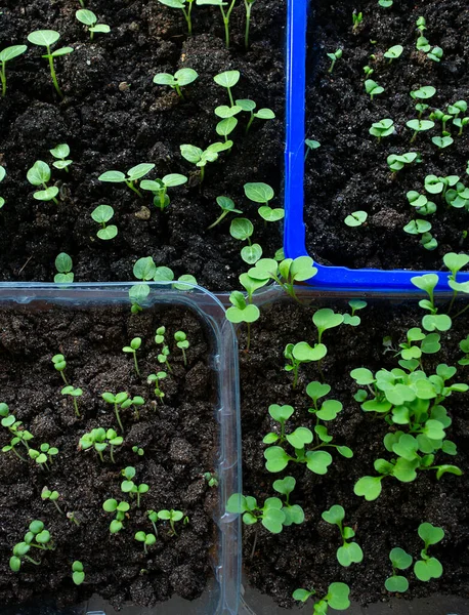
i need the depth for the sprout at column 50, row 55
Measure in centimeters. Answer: 37.2
